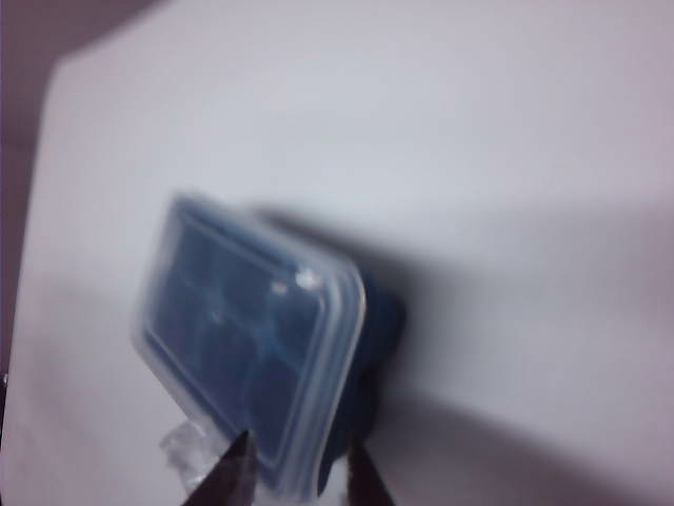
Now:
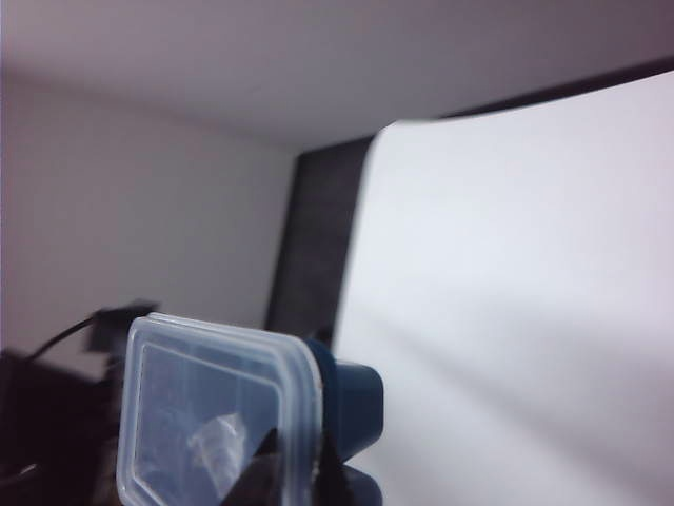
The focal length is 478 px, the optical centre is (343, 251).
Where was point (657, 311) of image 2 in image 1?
[237, 168]
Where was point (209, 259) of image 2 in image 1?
out of view
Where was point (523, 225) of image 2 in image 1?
[160, 128]
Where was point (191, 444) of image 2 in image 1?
moved
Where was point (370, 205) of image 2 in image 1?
[54, 155]
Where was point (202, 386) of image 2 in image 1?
moved
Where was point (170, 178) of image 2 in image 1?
out of view
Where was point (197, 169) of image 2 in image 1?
out of view
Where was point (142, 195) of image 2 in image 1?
out of view
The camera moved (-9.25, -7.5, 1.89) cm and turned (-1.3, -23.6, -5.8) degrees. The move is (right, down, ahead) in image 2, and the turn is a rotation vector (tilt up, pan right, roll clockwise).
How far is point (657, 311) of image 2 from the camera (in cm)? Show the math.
Same point in image 1: (237, 168)
Lens distortion: small
Without the rotation = (237, 168) rotated by (1.3, 23.6, 5.8) degrees = (446, 157)
Parallax in x = 446 − 657 = -211 px
Pixels from centre = 446 − 343 = 103 px
Depth = (focal length × move right − pixels from centre × move ahead) / parallax = (478 × (-9.25) − 103 × 1.89) / (-211) = (-4421.5 − 194.67) / (-211) = -4616.17 / (-211) = 21.9 cm
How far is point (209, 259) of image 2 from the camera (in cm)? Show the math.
Same point in image 1: out of view, so can't triangulate
Depth by eye ≈ 262.5 cm
